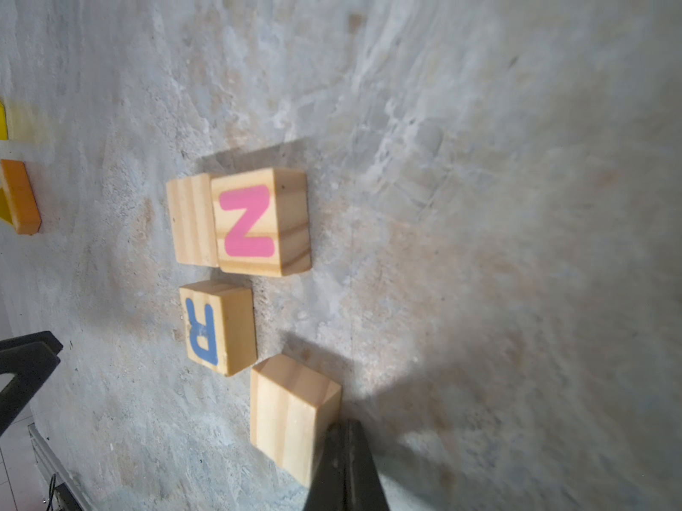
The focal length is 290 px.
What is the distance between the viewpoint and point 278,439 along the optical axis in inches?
3.76

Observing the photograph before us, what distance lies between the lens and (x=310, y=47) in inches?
3.41

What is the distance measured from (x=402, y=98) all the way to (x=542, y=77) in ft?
0.095

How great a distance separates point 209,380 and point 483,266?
138 mm

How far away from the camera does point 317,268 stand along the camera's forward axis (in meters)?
0.094

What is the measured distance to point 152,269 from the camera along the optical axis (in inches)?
6.37

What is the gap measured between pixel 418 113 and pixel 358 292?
0.047m

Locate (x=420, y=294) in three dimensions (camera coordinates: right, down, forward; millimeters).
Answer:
(21, 10, 76)

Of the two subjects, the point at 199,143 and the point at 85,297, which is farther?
the point at 85,297

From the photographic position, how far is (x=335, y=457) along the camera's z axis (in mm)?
71

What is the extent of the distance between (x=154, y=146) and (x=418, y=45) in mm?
130

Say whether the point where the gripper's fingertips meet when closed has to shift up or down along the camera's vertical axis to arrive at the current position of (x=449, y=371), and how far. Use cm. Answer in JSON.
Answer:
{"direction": "up", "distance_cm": 2.8}

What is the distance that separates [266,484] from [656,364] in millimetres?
143

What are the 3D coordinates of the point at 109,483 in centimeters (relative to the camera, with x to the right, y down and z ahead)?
(-23.9, 22.1, 28.4)

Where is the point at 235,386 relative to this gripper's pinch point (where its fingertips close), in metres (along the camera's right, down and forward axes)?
(-0.049, 0.000, 0.040)

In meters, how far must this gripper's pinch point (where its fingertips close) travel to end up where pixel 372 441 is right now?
0.010

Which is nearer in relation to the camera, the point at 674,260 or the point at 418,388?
the point at 674,260

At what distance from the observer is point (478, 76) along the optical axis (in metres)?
0.063

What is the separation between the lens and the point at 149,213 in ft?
0.507

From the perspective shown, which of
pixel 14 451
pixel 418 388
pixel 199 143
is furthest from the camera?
pixel 14 451

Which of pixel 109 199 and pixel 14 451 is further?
pixel 14 451

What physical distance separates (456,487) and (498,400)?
0.095ft

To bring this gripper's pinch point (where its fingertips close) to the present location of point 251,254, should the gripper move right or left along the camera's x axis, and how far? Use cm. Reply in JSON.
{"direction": "left", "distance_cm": 2.8}

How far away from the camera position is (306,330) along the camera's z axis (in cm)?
10.0

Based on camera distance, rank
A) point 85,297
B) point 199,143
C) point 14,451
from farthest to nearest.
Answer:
point 14,451 → point 85,297 → point 199,143

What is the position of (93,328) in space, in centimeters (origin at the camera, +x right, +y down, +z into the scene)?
(-20.4, 5.6, 23.6)

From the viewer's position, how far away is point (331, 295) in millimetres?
92
